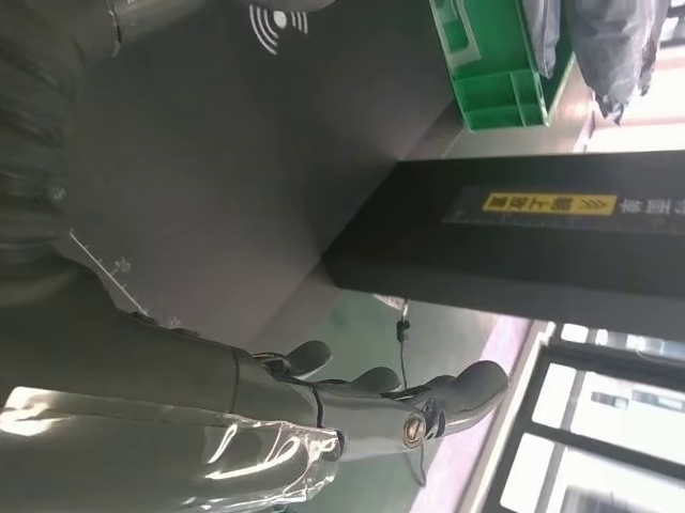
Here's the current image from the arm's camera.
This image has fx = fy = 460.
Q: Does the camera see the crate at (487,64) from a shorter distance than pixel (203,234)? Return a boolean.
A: false
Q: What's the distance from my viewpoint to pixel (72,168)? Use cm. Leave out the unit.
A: 22
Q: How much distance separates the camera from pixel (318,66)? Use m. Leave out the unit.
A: 0.33
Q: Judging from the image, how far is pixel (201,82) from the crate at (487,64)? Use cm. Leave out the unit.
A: 32
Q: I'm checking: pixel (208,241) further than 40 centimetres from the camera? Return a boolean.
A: false
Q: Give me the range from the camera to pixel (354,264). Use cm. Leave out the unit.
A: 34
